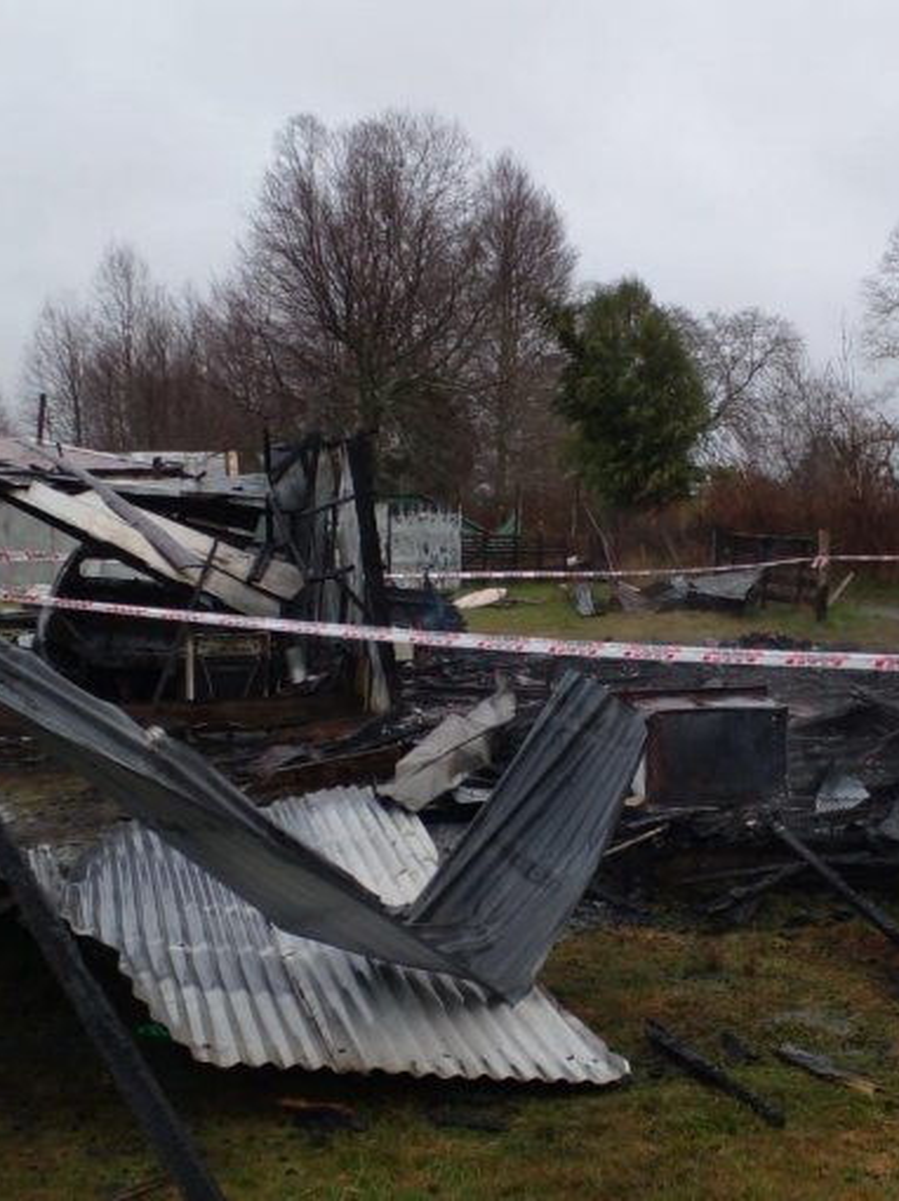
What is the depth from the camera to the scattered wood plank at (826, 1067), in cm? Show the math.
Edges: (773, 1048), (879, 1090)
True size across the view ≈ 38.1 cm
Size in pixels = √((879 - 773)² + (1090 - 1048)²) = 114 px
Focal length ≈ 1250 px
Depth = focal length × true size / size in pixels = 1250 × 38.1 / 114 = 417.8 cm
